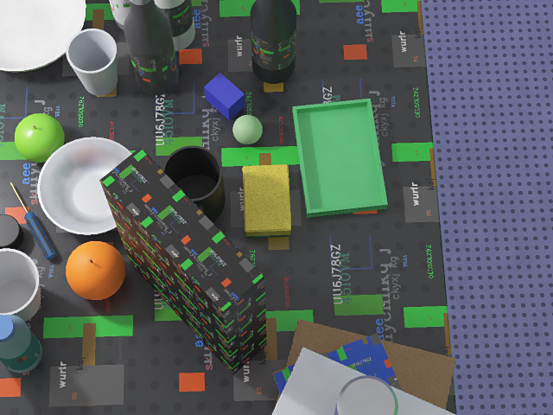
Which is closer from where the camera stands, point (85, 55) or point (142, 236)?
point (142, 236)

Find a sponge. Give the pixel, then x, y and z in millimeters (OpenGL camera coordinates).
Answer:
(266,201), at (-13, 8, -1524)

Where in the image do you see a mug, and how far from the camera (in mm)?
[198,177], 1560 mm

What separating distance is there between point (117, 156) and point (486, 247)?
1069 mm

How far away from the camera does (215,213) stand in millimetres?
1522

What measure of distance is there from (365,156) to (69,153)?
39.6 cm

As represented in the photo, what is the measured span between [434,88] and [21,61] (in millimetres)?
1142

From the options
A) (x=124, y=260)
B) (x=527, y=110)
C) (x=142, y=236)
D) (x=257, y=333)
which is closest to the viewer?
(x=142, y=236)

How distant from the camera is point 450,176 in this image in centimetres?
244.7

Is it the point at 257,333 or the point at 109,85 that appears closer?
the point at 257,333

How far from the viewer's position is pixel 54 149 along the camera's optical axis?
1536mm

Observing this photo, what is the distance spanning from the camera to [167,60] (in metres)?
1.533

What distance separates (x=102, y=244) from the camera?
1469 mm

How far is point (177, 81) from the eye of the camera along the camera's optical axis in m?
1.615

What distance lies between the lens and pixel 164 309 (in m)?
1.498

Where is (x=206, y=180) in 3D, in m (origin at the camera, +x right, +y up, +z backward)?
(-0.094, 0.036, -1.559)

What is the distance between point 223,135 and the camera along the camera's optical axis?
5.206 feet

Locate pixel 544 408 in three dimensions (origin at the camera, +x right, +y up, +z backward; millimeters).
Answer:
(524, -392, -2270)

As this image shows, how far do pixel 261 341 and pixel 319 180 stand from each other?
247mm
